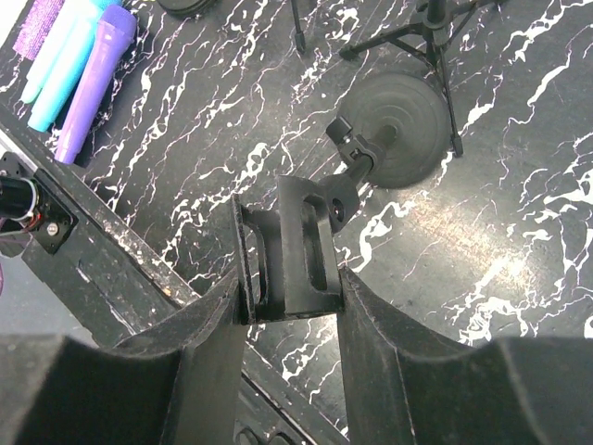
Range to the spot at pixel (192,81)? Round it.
0.49 m
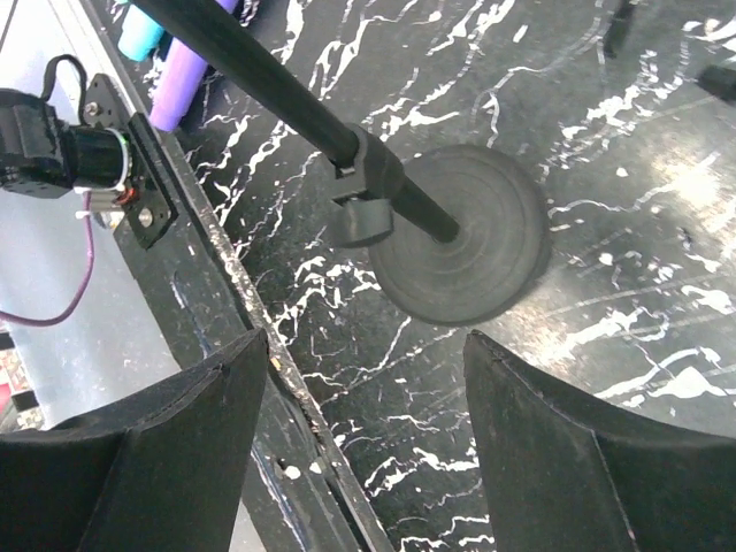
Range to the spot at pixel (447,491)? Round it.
0.33 m
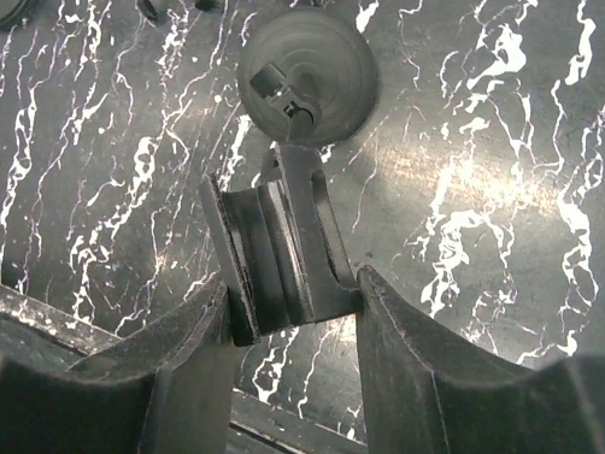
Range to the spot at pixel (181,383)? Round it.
0.07 m
